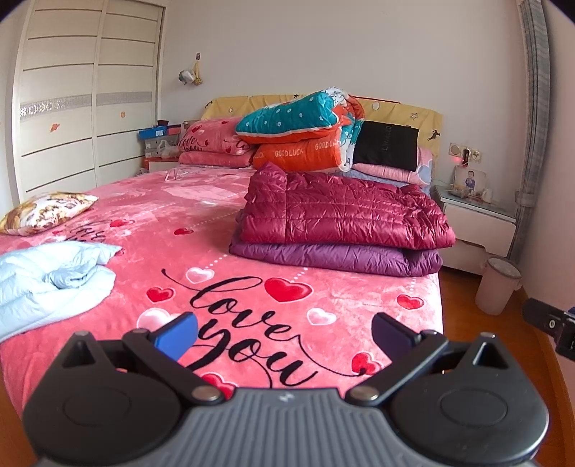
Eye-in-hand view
> Does this frame include the pink plush bedspread? Write 1 for yes and 0 for no.
1
